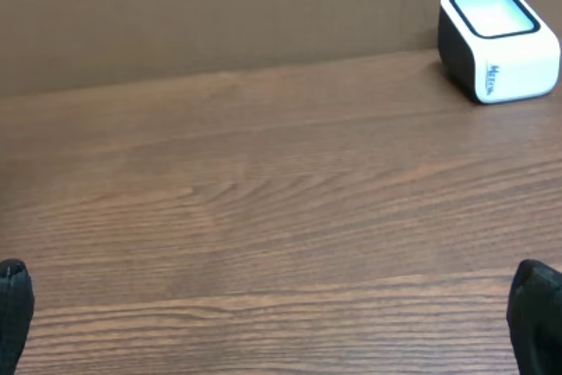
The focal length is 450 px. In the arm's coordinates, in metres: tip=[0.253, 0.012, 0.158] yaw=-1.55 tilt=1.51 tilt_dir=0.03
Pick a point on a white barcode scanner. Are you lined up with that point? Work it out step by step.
White barcode scanner: pixel (498, 42)
Spot straight below the gripper: below the image
Offset right in the image ≈ 0.227 m
Offset up in the image ≈ 0.370 m
Image right, in the arm's axes = (cos(yaw), sin(yaw)) = (cos(-1.55), sin(-1.55)) = (0.021, -1.000)
Image up, in the arm's axes = (-sin(yaw), cos(yaw)) = (1.000, 0.021)
Move = offset right · image right + offset up · image up = 0.227 · (0.021, -1.000) + 0.370 · (1.000, 0.021) = (0.375, -0.219) m
Target = tip + move = (0.253, 0.012) + (0.375, -0.219) = (0.628, -0.207) m
Length of the move = √(0.375² + (-0.219)²) = 0.434 m
Lined up (within 0.02 m)? 0.434 ≥ 0.02, so no
